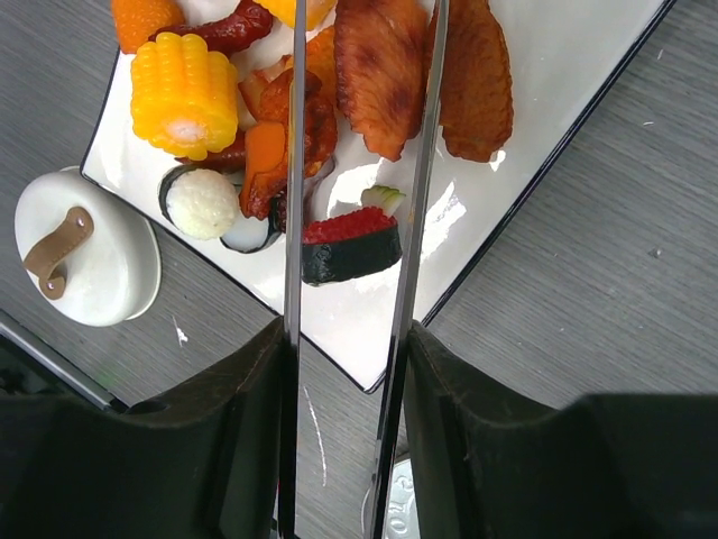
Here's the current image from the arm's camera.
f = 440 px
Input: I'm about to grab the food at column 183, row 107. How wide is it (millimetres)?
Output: 42 mm.
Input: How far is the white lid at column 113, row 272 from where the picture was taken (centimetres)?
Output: 27.6 cm.
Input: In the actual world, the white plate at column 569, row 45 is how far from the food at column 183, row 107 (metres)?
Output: 0.151 m.
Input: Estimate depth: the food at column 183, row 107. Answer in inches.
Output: 7.0 in.
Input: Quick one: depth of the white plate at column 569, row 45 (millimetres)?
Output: 160 mm.
